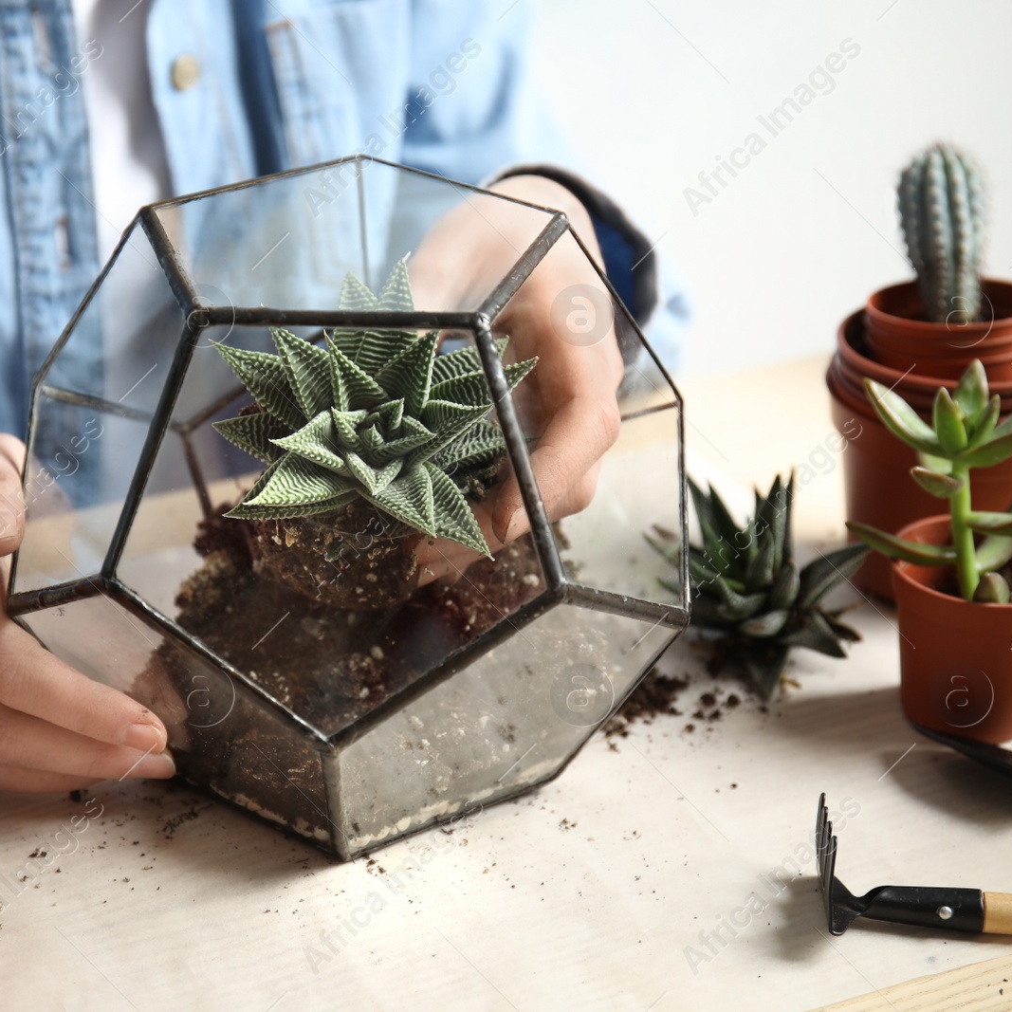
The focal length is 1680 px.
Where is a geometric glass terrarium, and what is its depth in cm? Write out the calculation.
Pixel: (349, 496)
Edge pixels: (173, 205), (525, 788)
Span in pixels = sqrt((525 - 173)^2 + (788 - 205)^2) = 681 px
True span: about 19.8 cm
Depth = focal length * true span / span in pixels = 1680 * 19.8 / 681 = 48.8 cm
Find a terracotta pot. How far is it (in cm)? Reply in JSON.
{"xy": [901, 492], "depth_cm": 62.7}
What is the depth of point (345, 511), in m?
0.470
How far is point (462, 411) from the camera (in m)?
0.466
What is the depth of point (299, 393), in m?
0.470
